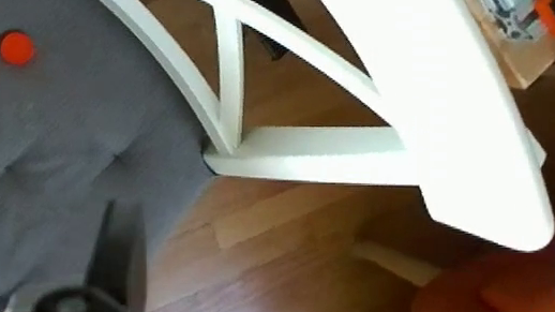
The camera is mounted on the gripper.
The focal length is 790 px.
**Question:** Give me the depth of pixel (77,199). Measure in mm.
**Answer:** 827 millimeters

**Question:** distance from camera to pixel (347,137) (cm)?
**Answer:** 66.9 centimeters

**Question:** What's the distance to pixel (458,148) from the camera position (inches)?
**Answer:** 20.7 inches

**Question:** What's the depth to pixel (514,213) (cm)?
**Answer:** 51.6 centimeters

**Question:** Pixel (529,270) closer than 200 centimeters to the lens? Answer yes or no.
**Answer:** Yes

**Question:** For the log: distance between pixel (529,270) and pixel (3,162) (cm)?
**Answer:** 77.3 centimeters

